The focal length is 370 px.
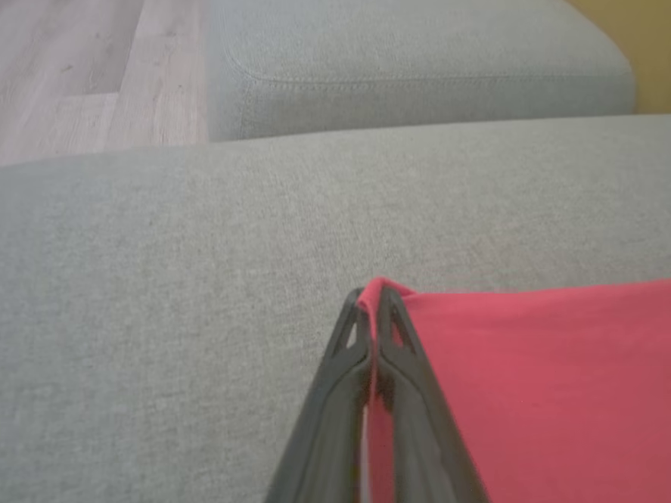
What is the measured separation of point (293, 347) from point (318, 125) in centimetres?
29.4

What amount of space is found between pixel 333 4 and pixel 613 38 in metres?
0.445

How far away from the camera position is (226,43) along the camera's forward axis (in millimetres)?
430

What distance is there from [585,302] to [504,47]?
379 mm

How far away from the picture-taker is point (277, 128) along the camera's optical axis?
39.4 cm

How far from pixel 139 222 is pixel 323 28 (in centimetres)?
31.7

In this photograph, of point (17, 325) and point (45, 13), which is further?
point (45, 13)

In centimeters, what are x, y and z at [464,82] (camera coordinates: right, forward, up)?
(14.2, 40.3, 18.8)

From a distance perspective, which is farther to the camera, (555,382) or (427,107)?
(427,107)

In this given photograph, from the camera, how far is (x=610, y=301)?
157 mm

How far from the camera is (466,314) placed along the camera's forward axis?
0.155m

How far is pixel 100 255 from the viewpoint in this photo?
0.192 meters

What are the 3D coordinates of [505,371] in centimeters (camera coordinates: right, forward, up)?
(6.9, 14.2, -4.9)

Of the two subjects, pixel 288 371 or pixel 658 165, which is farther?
pixel 658 165

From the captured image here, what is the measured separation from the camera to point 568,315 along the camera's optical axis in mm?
154

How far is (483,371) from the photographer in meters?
0.141

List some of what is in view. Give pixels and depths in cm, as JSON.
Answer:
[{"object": "wood floor", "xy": [3, 54], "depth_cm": 109.0}]

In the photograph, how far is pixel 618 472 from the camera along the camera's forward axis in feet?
0.385
